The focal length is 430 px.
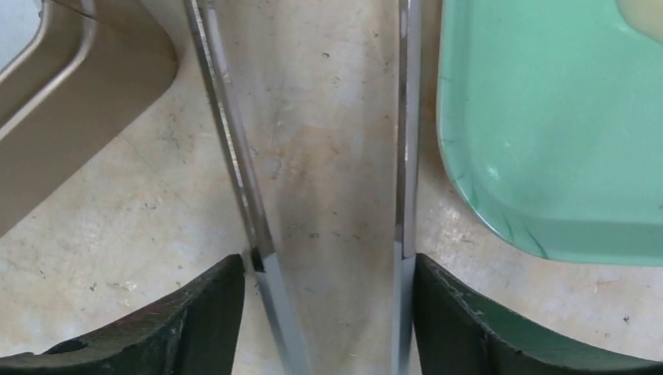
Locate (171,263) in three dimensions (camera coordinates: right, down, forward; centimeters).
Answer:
(-5.7, 2.7, 15.2)

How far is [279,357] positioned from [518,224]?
95 mm

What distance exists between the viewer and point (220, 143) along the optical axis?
0.148 meters

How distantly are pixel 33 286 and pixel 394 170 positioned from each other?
0.135m

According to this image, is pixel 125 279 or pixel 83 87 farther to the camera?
pixel 125 279

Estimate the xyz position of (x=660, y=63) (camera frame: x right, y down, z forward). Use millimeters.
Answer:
(108, -41, 140)

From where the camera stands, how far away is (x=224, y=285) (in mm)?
118

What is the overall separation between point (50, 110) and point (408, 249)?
0.368 ft

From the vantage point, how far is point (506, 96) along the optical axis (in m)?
0.142

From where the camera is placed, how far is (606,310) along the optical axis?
0.500 ft

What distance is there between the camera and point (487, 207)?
0.134m

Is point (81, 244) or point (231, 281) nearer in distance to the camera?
point (231, 281)

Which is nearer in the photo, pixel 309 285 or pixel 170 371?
pixel 170 371

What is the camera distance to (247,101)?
14.6cm

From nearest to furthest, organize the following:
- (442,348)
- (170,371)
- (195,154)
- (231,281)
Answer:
(170,371) → (442,348) → (231,281) → (195,154)

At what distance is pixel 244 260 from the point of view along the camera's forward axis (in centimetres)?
15.2

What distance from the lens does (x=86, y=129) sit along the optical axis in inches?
4.94

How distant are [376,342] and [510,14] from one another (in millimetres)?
120

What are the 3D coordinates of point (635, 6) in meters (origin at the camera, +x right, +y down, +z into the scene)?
(0.095, -0.057, 0.134)

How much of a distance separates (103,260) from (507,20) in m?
0.159

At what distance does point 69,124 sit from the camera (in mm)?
116

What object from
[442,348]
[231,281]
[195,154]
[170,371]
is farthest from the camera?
[195,154]

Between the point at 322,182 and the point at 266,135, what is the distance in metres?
0.025
